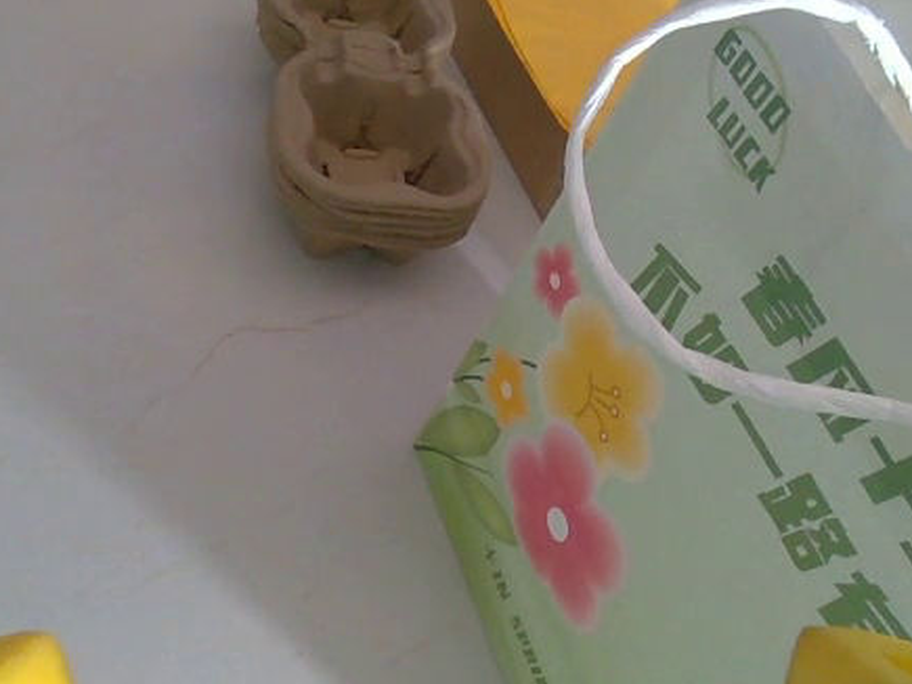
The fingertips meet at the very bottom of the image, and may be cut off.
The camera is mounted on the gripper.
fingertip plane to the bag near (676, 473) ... 12.2 cm
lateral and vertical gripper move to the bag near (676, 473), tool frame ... right: 6.9 cm / down: 5.2 cm
